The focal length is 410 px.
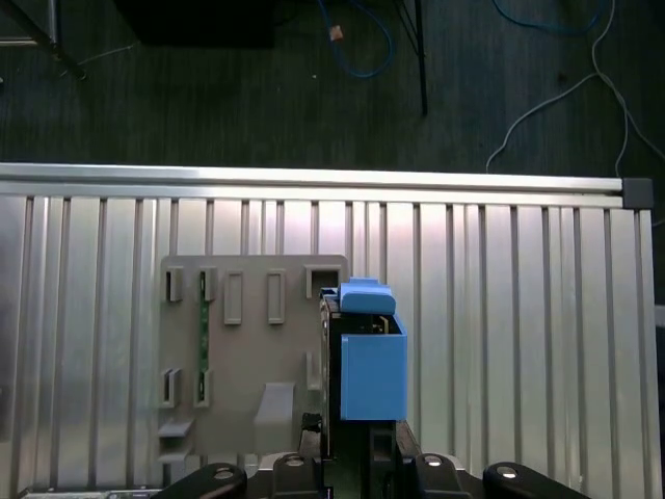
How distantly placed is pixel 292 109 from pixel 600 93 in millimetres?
1067

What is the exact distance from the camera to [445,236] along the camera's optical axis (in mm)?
486

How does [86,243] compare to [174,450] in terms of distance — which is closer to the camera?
[174,450]

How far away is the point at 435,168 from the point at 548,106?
0.462 metres

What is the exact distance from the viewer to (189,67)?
1.307 meters

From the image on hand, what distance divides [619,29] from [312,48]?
1093 millimetres

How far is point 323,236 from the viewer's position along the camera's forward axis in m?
0.474

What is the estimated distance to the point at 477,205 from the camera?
19.37 inches

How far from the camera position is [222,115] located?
51.20 inches

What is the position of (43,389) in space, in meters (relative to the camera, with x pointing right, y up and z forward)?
(-0.314, -0.146, 0.440)

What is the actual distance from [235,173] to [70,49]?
1220 millimetres

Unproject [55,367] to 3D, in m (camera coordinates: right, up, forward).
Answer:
(-0.302, -0.123, 0.442)

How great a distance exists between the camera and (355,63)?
1344mm

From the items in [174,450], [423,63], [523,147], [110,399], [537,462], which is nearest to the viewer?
[174,450]

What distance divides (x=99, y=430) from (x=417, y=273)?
394 mm

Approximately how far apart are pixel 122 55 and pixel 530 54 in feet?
4.450

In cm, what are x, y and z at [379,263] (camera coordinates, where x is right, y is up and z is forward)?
(5.4, -1.0, 47.9)

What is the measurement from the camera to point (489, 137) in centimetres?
136.3

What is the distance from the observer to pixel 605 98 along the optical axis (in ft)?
4.635

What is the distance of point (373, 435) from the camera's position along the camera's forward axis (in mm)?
116

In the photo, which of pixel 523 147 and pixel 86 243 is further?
pixel 523 147

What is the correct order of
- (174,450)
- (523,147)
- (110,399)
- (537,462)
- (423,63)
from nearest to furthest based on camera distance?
(174,450) < (110,399) < (537,462) < (423,63) < (523,147)

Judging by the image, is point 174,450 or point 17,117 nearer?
point 174,450
